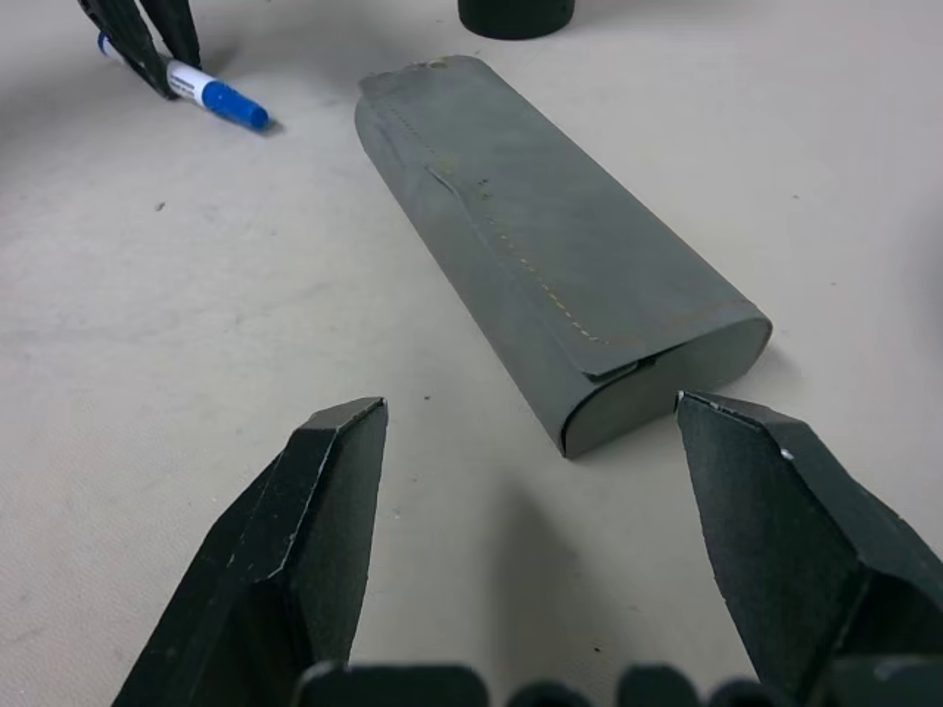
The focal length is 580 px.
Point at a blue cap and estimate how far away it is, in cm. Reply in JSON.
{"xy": [221, 99], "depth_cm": 25.4}
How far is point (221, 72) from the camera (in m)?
0.295
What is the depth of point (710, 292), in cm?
13.8
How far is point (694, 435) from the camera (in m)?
0.102
